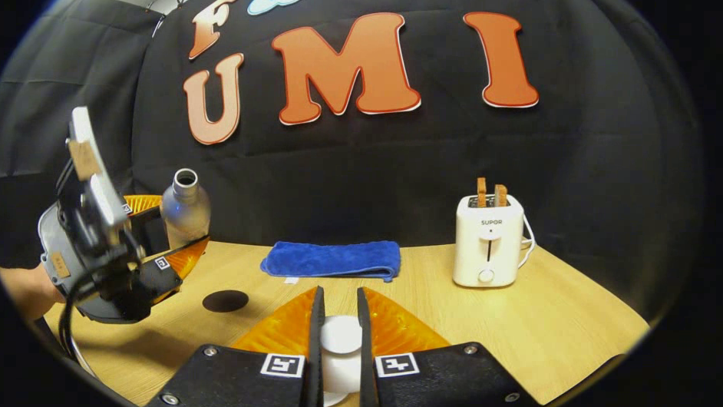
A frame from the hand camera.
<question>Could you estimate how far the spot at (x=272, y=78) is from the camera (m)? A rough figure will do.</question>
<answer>0.53 meters</answer>
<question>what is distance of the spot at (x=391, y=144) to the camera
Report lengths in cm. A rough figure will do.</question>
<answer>53 centimeters</answer>
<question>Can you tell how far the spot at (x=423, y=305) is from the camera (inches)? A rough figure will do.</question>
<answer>14 inches</answer>
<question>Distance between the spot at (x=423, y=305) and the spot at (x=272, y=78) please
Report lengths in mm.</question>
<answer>676 millimeters</answer>
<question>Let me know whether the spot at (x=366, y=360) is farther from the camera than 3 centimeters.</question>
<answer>yes</answer>
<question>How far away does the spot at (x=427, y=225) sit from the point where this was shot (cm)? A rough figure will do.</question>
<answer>58 centimeters</answer>
